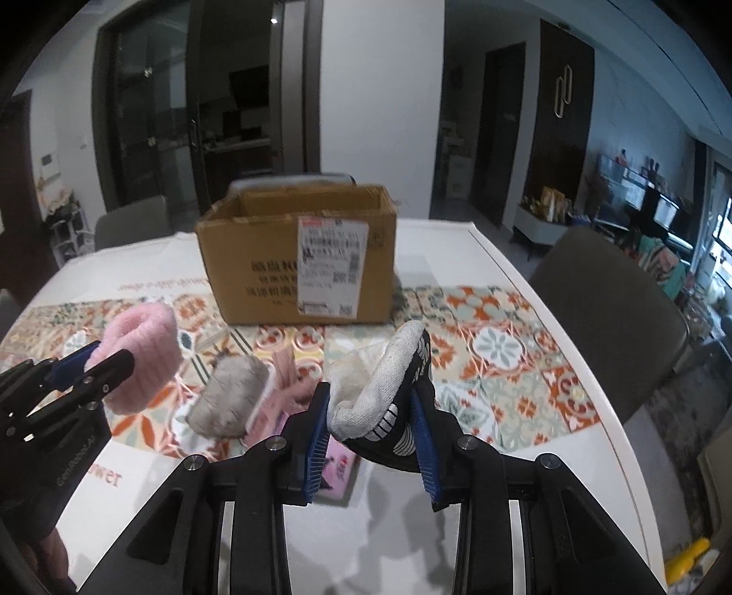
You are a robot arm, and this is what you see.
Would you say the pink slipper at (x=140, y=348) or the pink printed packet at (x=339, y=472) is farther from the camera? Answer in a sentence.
Of the pink slipper at (x=140, y=348) and the pink printed packet at (x=339, y=472), the one sitting further away is the pink printed packet.
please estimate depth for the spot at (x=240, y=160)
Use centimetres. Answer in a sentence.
The spot at (x=240, y=160) lies at roughly 278.1 centimetres from the camera.
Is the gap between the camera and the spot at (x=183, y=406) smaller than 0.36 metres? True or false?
true
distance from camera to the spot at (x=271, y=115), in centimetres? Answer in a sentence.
In this image, the depth of the spot at (x=271, y=115) is roughly 125.6 centimetres.
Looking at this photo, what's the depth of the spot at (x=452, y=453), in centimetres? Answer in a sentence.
The depth of the spot at (x=452, y=453) is 7.2 centimetres.
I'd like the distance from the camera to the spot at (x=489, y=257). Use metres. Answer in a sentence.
The depth of the spot at (x=489, y=257) is 0.546 metres.
